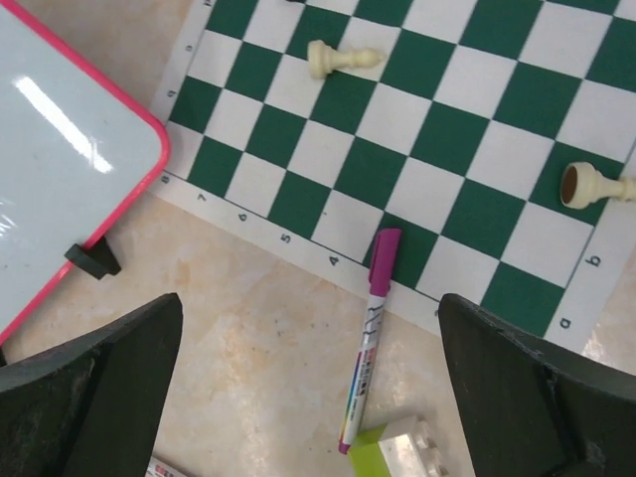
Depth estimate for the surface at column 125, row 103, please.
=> 10.9 inches
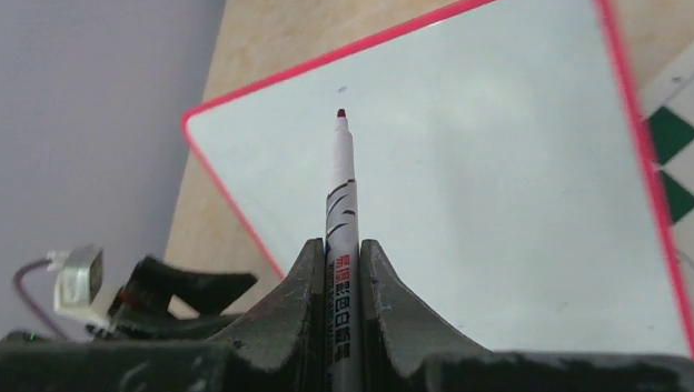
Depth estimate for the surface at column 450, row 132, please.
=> 11.6 inches
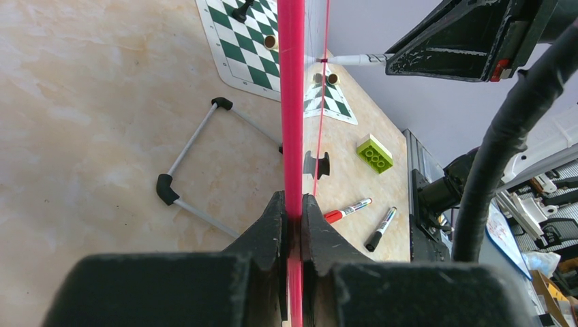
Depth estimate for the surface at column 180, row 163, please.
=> 10.2 inches
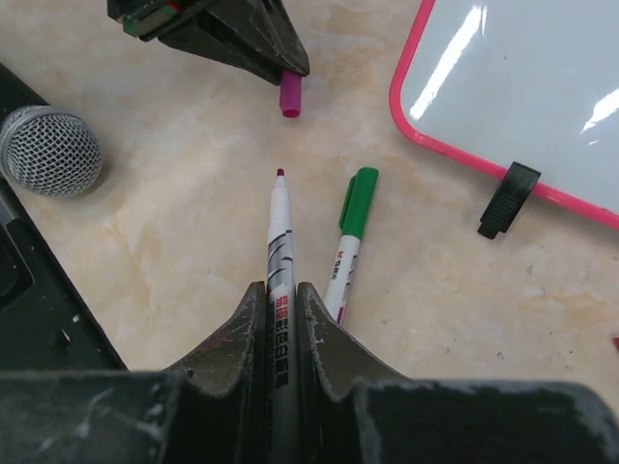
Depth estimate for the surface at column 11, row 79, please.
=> 10.2 inches
